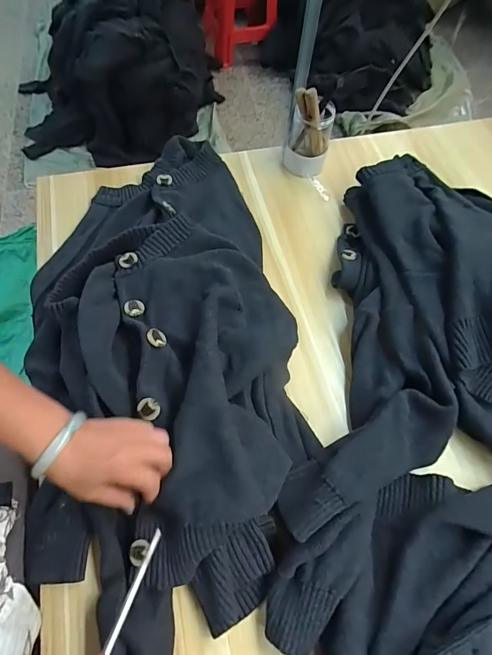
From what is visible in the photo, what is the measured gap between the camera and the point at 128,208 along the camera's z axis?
67.9cm

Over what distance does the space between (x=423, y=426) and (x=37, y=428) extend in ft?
1.49

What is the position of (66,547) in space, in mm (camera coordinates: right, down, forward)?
(-211, 259, 445)

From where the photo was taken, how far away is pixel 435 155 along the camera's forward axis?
0.89 metres

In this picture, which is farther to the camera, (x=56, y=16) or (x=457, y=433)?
(x=56, y=16)

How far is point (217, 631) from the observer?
1.358ft

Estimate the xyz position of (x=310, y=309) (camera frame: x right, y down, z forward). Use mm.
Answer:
(109, -30, 637)

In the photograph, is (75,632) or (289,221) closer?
(75,632)

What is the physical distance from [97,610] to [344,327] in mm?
493

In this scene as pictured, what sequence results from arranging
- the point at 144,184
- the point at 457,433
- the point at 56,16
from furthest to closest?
the point at 56,16 > the point at 144,184 > the point at 457,433

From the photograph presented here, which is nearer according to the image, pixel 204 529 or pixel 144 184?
pixel 204 529

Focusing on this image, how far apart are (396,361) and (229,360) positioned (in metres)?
0.24

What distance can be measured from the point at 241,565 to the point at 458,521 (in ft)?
0.82

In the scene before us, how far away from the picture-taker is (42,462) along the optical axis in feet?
1.16

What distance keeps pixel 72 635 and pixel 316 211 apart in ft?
2.35

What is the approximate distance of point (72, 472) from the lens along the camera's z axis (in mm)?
363

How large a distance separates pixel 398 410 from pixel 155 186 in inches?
21.21

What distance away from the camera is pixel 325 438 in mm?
500

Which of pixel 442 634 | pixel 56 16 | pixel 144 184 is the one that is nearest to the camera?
pixel 442 634

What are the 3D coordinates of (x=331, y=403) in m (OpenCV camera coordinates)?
(0.121, 0.108, 0.532)

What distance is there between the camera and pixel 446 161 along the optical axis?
2.990 feet

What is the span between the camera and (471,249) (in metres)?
0.53

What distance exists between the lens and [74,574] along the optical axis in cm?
43.7
